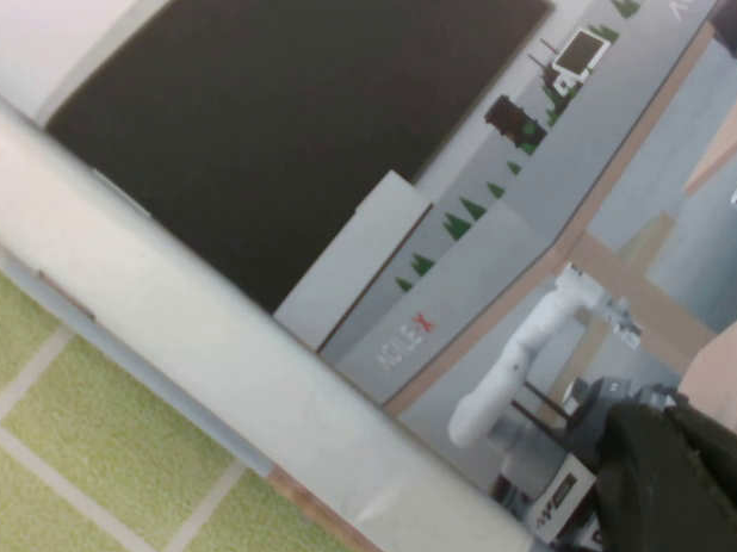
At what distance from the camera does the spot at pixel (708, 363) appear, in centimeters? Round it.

14 cm.

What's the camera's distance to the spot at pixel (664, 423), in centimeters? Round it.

10 cm.

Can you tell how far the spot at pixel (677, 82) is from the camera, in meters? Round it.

0.15 m.

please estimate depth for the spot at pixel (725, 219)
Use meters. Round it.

0.15 m.

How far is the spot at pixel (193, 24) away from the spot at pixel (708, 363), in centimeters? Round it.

12 cm.

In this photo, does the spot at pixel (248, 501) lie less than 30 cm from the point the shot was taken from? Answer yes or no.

Yes.

